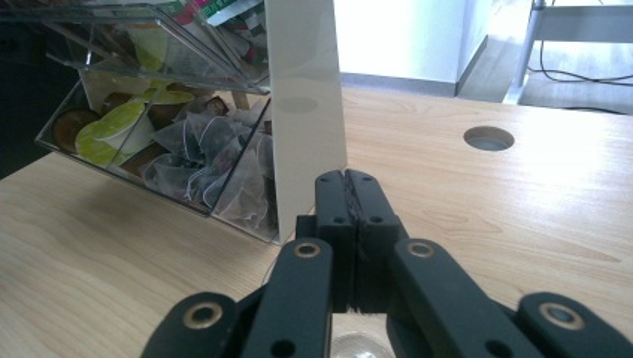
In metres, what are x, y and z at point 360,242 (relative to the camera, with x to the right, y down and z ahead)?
(0.011, 0.016, 0.080)

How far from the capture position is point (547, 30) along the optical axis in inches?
57.27

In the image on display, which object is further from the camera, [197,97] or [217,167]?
[197,97]

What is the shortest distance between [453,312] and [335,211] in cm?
4.0

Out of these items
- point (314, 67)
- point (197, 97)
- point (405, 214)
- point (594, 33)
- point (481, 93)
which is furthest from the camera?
point (481, 93)

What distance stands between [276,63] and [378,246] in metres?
0.167

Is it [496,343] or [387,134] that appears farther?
[387,134]

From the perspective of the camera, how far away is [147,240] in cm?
30.3

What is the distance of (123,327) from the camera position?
0.237 m

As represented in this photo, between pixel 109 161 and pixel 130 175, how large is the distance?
2.1cm

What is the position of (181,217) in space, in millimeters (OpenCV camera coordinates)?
(-134, 38, 322)

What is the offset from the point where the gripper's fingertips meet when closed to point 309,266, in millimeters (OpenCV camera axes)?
(-10, 11, -46)

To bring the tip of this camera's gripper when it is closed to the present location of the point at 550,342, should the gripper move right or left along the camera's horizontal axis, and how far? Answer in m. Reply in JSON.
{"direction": "right", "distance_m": 0.027}

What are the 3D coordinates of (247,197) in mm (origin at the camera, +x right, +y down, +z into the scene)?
(-50, 14, 235)

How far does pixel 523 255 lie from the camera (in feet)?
0.778

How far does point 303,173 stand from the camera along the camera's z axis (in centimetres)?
27.7

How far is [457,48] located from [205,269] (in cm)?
174.8

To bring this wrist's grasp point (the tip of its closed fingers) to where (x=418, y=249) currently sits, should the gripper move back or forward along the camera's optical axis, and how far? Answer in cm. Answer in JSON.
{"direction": "back", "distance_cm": 4.0}

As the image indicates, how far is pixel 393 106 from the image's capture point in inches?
17.27

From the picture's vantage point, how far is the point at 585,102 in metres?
1.531

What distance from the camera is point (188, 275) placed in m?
0.266

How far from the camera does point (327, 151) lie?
1.007 feet

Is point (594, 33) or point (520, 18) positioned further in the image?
point (520, 18)

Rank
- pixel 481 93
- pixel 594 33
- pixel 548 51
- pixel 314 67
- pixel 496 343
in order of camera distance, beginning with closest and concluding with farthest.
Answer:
pixel 496 343, pixel 314 67, pixel 594 33, pixel 481 93, pixel 548 51

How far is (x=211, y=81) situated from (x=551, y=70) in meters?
2.153

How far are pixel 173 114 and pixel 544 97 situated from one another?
1.852 meters

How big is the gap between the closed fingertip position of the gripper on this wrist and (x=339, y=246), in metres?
0.034
